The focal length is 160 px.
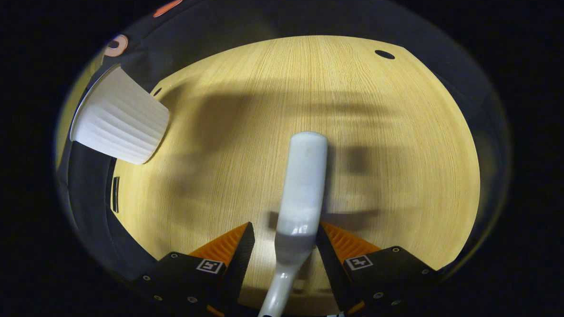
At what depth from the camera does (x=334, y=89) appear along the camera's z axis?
0.218 meters

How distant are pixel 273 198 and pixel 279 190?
0.043ft

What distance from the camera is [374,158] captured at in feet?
0.553

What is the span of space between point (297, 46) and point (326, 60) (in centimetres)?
11.8

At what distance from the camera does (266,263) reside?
0.150m

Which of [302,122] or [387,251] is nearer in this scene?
[387,251]

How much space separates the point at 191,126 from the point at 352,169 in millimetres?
294

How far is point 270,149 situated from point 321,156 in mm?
84

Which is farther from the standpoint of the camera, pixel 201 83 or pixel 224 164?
pixel 201 83

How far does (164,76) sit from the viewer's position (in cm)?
46.8

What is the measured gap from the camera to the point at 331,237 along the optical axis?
0.110 m

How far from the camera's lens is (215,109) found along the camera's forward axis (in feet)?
0.859

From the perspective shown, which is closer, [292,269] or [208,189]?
[292,269]

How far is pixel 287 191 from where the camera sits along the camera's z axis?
13.7 cm

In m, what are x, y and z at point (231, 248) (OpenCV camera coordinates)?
(-0.038, 0.079, 0.094)

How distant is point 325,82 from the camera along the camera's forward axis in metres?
0.227

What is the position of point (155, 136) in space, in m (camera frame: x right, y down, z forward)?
(-0.278, -0.056, 0.249)

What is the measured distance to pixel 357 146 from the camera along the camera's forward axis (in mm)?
179

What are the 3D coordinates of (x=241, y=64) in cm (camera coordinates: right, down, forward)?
(-10.0, -26.7, 30.6)

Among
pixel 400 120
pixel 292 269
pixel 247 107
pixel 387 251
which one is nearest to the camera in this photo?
pixel 387 251

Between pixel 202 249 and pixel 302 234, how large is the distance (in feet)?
0.291

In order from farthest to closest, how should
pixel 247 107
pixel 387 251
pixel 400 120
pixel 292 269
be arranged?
1. pixel 247 107
2. pixel 400 120
3. pixel 292 269
4. pixel 387 251

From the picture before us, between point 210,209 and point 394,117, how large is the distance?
0.317 m
